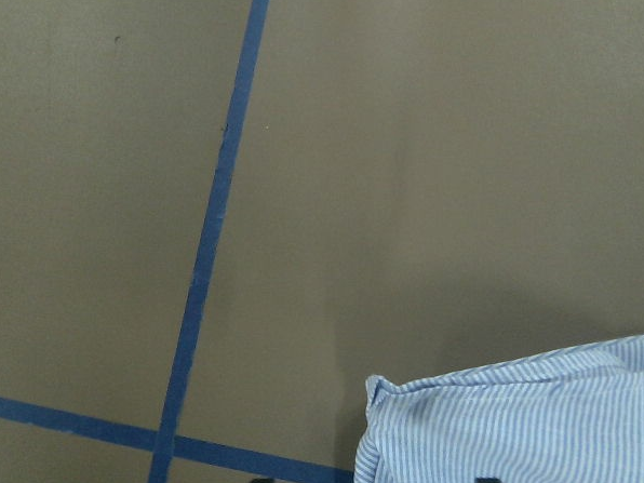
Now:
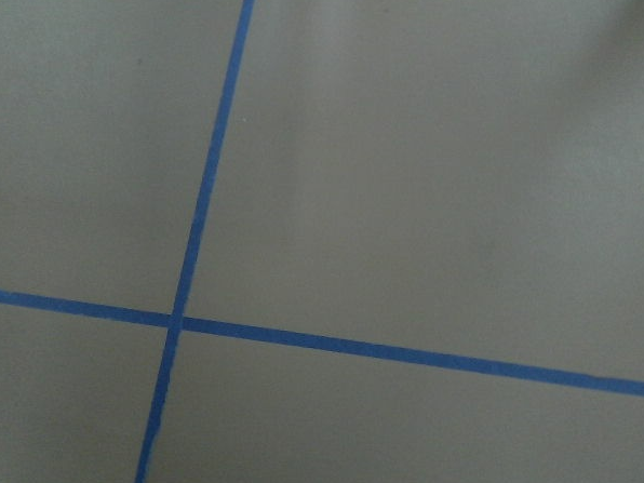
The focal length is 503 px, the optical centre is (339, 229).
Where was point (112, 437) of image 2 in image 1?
out of view
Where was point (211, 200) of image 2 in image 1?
[218, 251]
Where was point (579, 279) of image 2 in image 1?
out of view
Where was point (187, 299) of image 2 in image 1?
[181, 408]
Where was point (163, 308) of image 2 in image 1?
[148, 421]
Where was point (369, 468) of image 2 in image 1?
out of view
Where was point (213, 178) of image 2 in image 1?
[221, 217]
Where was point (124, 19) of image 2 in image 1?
out of view
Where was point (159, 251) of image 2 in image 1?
[141, 330]
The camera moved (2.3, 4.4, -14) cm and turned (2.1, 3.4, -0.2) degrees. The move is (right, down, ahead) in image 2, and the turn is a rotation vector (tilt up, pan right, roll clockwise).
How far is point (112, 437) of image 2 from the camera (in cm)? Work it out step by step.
In image 1: out of view, so can't triangulate
Depth: about 35.7 cm
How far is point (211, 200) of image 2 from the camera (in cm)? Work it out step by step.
In image 1: (218, 251)
Lens distortion: small
Corrected for the turn = (218, 251) rotated by (-2.1, -3.4, 0.2) degrees = (185, 270)
Parallax in y = 270 - 200 = 70 px
Pixels from centre = 270 - 229 = 41 px
Depth = (focal length * move down - pixels from centre * move ahead) / parallax = (503 * 4.4 - 41 * (-14)) / 70 = (2213.2 - (-574)) / 70 = 2787.2 / 70 = 39.8 cm
